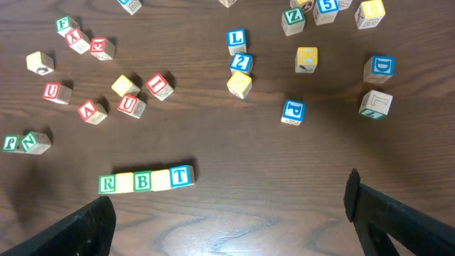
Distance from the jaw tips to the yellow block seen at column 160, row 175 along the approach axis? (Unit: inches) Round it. Around 9 in forward.
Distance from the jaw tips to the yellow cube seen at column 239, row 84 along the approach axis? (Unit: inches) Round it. Around 12 in forward.
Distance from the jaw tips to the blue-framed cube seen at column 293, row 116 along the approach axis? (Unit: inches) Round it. Around 10 in forward.
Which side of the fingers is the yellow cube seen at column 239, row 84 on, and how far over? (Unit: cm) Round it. Looks like 2 cm right.
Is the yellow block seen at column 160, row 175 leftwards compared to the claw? Yes
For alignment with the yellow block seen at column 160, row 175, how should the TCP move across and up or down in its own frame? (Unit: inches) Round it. Aligning the claw with the yellow block seen at column 160, row 175 in the end effector's frame takes 4 in left and 6 in down.
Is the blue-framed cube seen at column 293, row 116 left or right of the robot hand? For the blue-framed cube seen at column 293, row 116, it's right.
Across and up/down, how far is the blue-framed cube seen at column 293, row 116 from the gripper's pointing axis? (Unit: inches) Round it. The gripper should go 4 in right and 2 in down.
